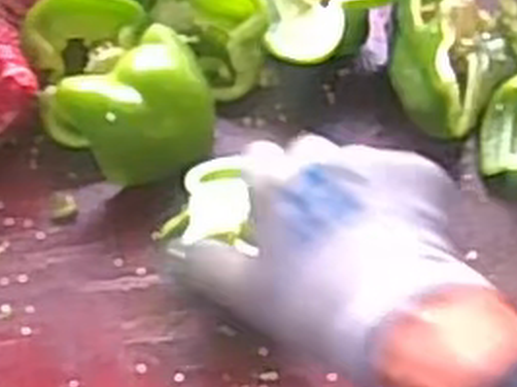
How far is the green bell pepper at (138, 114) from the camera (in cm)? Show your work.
Endpoints: (50, 136), (192, 52)
Actual span ≈ 9.1 cm
Apparent span = sqrt((192 - 50)^2 + (136 - 52)^2) = 165 px
Focal length ≈ 1120 px
Depth = focal length * actual span / apparent span = 1120 * 9.1 / 165 = 61.8 cm
